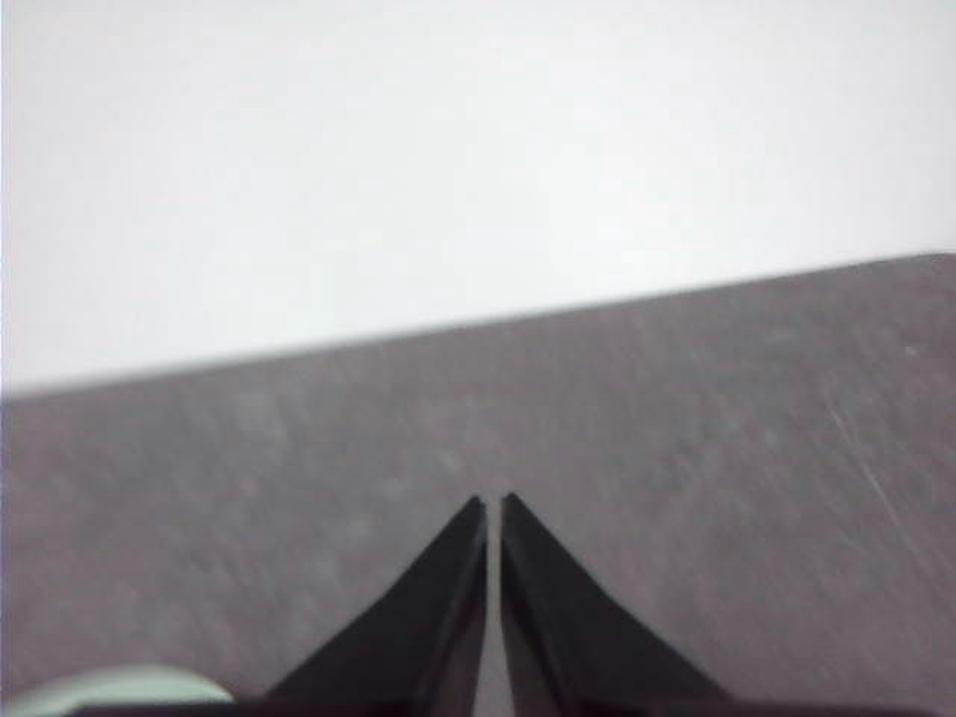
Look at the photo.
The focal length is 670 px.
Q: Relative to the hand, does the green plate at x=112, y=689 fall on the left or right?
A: left
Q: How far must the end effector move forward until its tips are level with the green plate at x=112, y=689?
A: about 141 millimetres
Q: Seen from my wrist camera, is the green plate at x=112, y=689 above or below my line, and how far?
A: down 196 millimetres
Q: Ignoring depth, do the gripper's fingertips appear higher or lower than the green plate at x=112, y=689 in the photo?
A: higher
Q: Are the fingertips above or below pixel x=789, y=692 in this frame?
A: above
